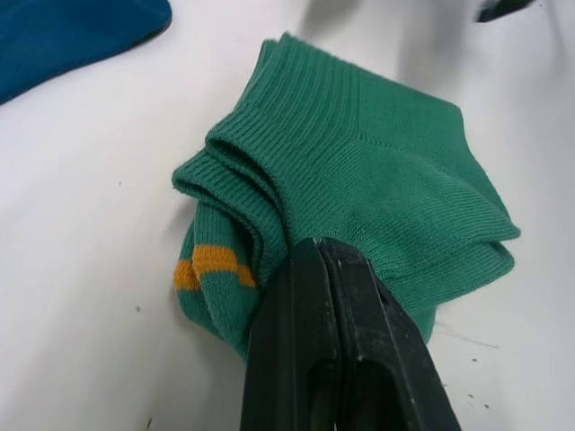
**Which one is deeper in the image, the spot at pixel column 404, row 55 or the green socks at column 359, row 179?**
It's the spot at pixel column 404, row 55.

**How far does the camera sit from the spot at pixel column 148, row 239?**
About 12.2 cm from the camera.

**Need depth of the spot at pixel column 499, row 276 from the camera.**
Somewhere near 10.9 cm.

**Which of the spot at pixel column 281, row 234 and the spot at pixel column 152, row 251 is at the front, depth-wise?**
The spot at pixel column 281, row 234 is in front.

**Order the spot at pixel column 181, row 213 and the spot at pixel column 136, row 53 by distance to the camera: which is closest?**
It's the spot at pixel column 181, row 213.

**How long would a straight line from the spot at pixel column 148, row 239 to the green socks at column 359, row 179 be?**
Around 7.4 cm.

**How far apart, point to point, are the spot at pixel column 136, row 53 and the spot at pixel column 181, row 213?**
I'd say 9.1 cm.

